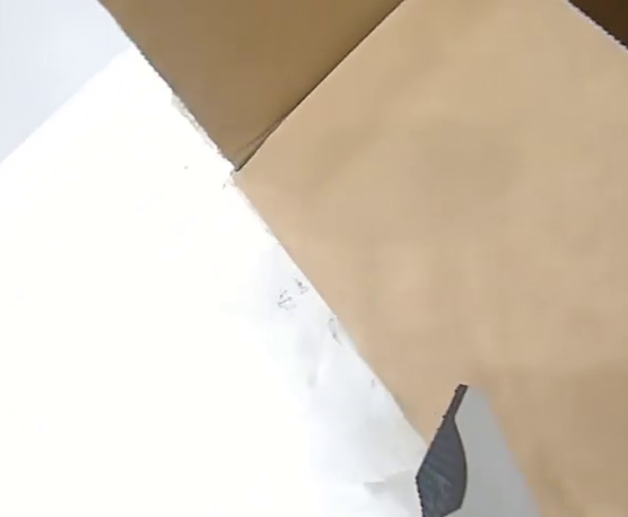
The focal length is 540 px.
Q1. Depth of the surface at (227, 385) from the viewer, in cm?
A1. 37.8 cm.

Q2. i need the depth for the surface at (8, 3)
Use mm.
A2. 1522 mm.

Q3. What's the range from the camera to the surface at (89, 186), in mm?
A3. 457 mm.

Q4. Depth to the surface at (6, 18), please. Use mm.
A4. 1506 mm.

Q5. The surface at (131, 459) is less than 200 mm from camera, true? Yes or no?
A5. No.

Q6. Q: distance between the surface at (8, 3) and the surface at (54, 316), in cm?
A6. 149.8 cm.

